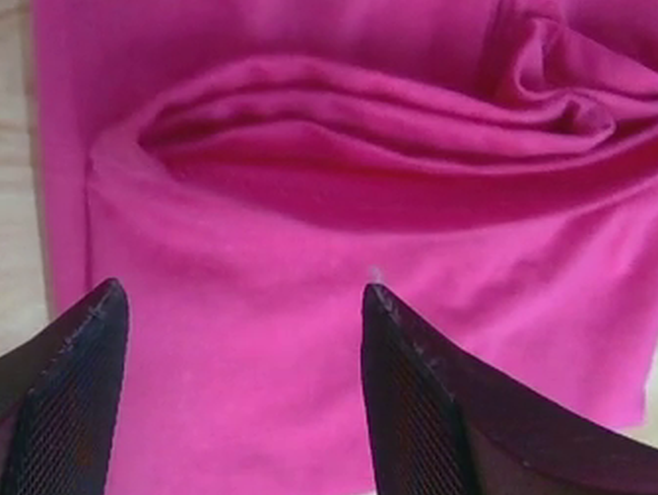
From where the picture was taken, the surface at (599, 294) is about 271 millimetres away.
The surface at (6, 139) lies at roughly 170 millimetres from the camera.
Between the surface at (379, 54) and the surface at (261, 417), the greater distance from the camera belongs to the surface at (261, 417).
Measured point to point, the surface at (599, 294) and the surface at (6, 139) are 198 millimetres apart.
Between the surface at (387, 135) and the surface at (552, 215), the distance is 55 millimetres.
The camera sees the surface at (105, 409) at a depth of 125 millimetres.
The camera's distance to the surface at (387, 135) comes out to 191 millimetres.
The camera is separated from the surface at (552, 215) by 215 millimetres.
